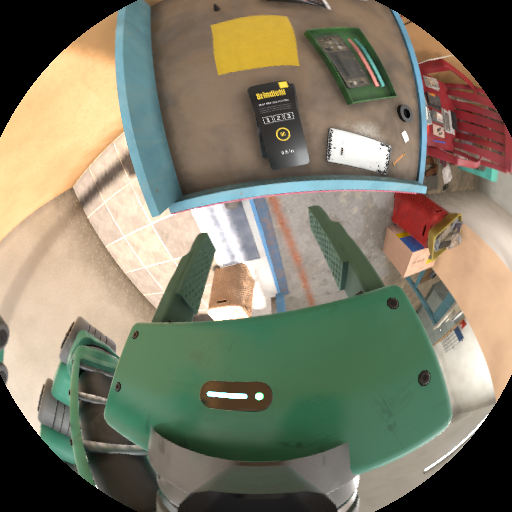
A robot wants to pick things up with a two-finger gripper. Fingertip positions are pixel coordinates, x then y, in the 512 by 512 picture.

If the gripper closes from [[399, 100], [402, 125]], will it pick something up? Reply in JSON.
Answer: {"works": true}

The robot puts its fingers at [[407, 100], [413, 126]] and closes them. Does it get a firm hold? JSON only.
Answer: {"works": false, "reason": "slips"}

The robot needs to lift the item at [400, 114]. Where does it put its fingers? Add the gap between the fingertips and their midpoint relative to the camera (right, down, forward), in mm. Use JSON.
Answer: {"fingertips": [[400, 100], [406, 127]], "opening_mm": 66, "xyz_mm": [327, -315, 172]}

